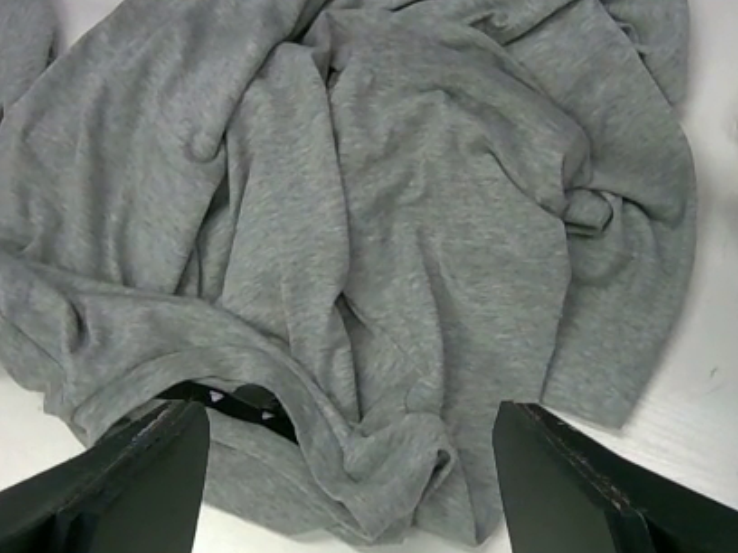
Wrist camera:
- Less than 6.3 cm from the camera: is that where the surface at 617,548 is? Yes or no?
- no
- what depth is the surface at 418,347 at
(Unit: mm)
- 363 mm or so.
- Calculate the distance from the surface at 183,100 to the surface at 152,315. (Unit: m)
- About 0.120 m apart.
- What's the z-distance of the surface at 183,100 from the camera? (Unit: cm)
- The camera is 39.4 cm from the surface at 183,100.
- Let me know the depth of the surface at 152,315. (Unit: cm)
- Around 37.3 cm.
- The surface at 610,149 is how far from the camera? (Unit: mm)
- Approximately 373 mm.
